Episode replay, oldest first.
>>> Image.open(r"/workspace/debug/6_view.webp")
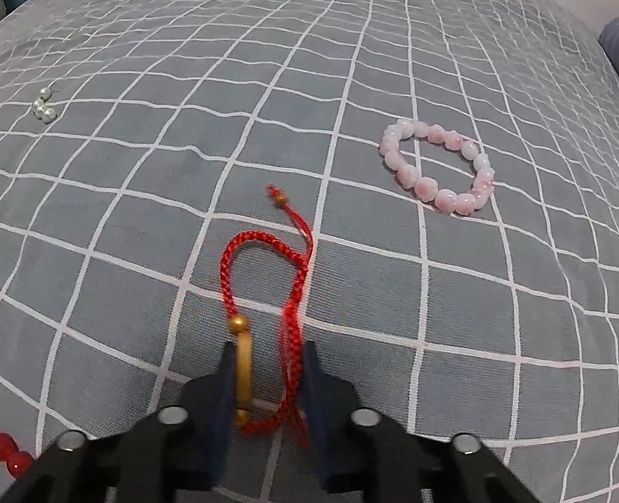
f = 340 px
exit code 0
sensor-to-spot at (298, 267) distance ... 137 mm
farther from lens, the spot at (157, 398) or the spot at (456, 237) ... The spot at (456, 237)
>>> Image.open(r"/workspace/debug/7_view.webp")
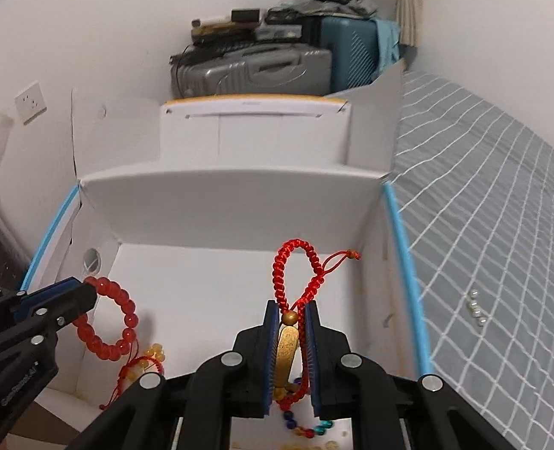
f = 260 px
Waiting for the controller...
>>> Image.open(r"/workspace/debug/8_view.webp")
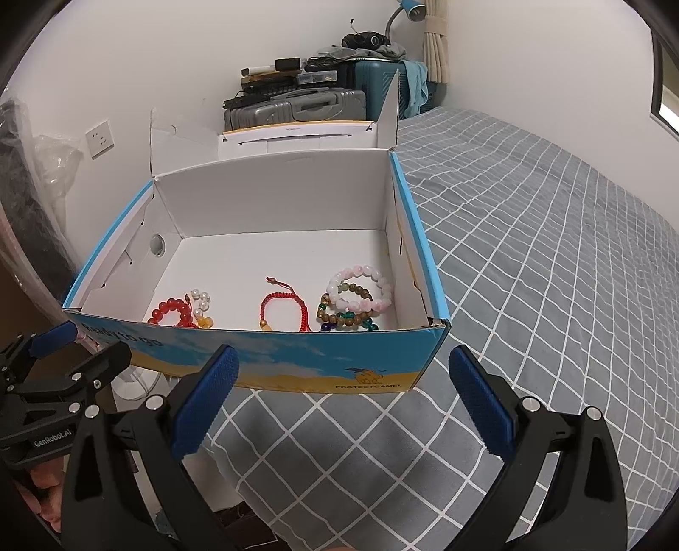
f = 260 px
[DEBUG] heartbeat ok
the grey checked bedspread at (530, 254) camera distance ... 349 mm
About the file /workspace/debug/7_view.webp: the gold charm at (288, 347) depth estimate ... 109 mm
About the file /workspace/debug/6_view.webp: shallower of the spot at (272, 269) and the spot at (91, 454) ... The spot at (91, 454)
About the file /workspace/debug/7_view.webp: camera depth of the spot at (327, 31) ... 682 mm
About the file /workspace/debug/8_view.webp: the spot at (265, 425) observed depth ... 197 mm
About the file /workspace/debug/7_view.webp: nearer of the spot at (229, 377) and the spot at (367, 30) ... The spot at (229, 377)
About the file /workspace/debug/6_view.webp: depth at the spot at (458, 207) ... 163 mm
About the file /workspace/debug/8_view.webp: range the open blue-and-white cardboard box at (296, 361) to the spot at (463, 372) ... 104 mm
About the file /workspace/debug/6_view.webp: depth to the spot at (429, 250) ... 149 mm
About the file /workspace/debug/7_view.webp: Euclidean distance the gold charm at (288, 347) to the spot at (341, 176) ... 160 mm
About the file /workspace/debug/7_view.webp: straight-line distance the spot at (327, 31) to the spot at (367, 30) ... 146 mm
